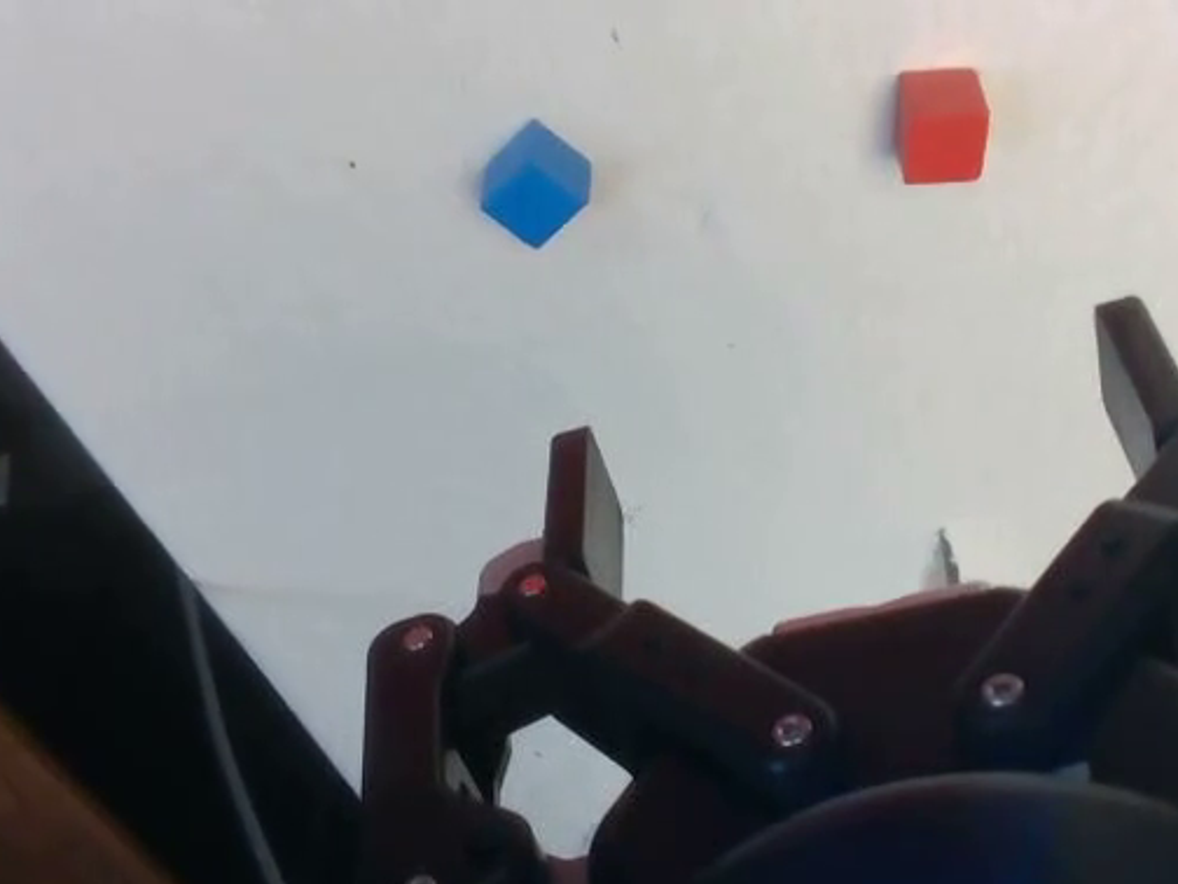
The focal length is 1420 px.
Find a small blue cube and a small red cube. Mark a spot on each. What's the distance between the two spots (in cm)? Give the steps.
Small blue cube: at (536, 181), depth ~ 52.4 cm
Small red cube: at (943, 104), depth ~ 50.7 cm
Gap in the image plane ~ 14.7 cm
Depth gap = 52.4 - 50.7 = 1.7 cm
Straight-line distance = sqrt(gap in the image plane**2 + depth gap**2) = sqrt(14.7**2 + 1.7**2) = 14.8 cm
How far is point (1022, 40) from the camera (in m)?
0.51
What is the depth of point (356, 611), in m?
0.75
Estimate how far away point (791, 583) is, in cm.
73.8
